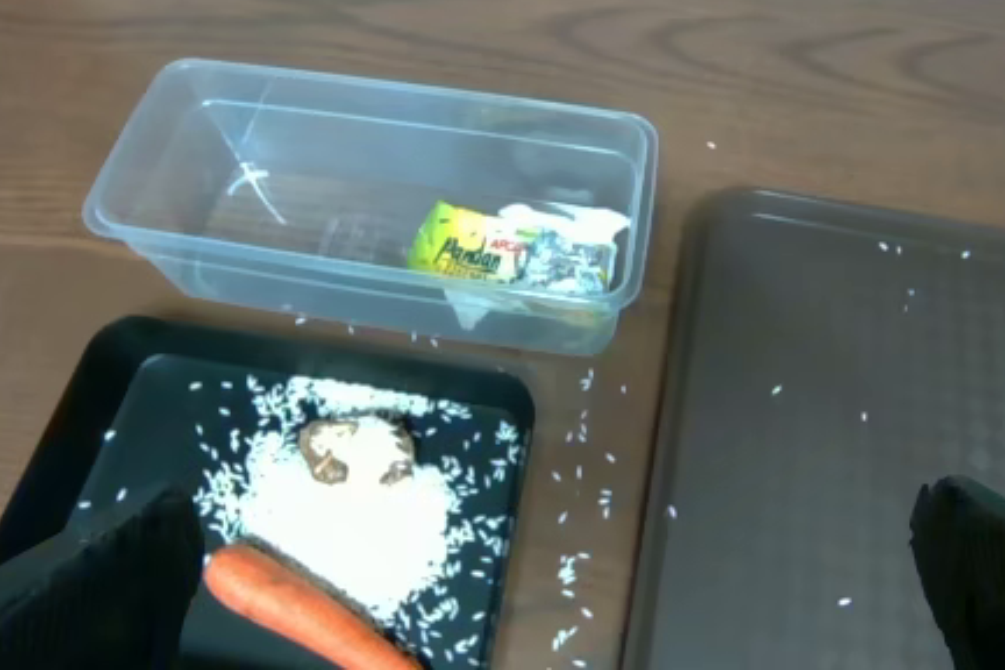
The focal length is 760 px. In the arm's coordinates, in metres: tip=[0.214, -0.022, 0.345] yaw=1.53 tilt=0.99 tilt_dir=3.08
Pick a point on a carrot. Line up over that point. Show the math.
Carrot: pixel (259, 589)
Going straight down, the gripper lands at: (538, 653)
Gap right in the image ~ -0.146 m
Gap up in the image ~ 0.028 m
Image right, in the arm's axes = (cos(yaw), sin(yaw)) = (cos(1.53), sin(1.53)) = (0.041, 0.999)
Image up, in the arm's axes = (-sin(yaw), cos(yaw)) = (-0.999, 0.041)
Move = gap right * image right + gap up * image up = -0.146 * (0.041, 0.999) + 0.028 * (-0.999, 0.041) = (-0.034, -0.145) m
Goal = tip + move = (0.214, -0.022) + (-0.034, -0.145) = (0.180, -0.167) m
Length of the move = sqrt((-0.034)**2 + (-0.145)**2) = 0.149 m
Already lined up (within 0.02 m)? 0.149 >= 0.02, so no
